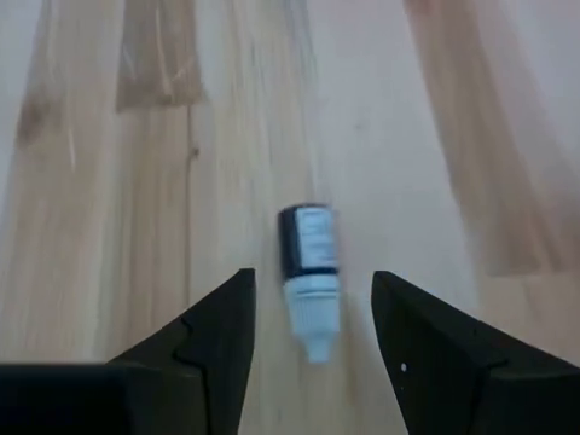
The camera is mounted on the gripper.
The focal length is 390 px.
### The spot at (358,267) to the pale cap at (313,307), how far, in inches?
It comes to 1.0 in.

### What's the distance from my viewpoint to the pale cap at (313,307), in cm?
Looks like 12.0 cm.

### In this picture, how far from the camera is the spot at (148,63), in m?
Looks like 0.178 m.

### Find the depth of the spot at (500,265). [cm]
I'd estimate 13.5 cm.

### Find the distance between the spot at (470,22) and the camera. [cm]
17.5 cm.

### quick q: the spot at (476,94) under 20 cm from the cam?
yes

